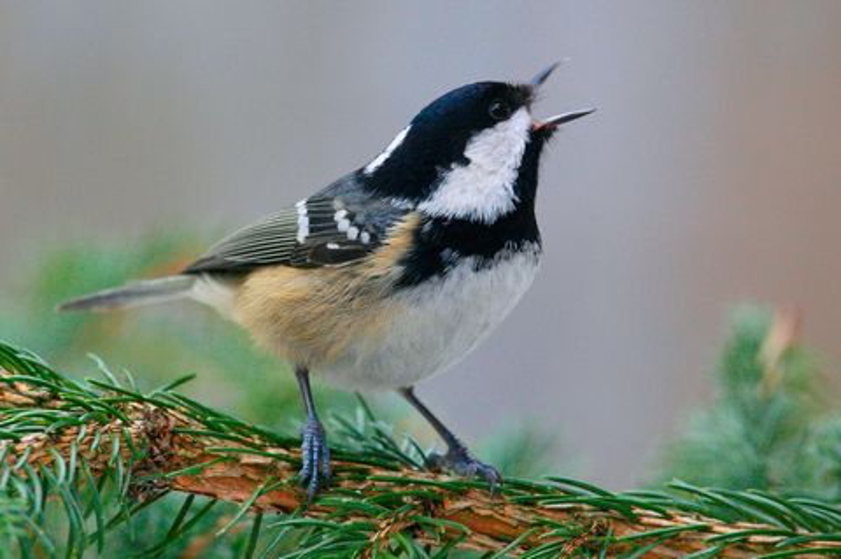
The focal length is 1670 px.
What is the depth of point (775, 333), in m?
0.311
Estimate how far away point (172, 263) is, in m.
0.354
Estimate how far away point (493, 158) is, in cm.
31.8
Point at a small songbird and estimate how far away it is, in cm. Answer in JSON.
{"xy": [386, 260], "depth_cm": 30.5}
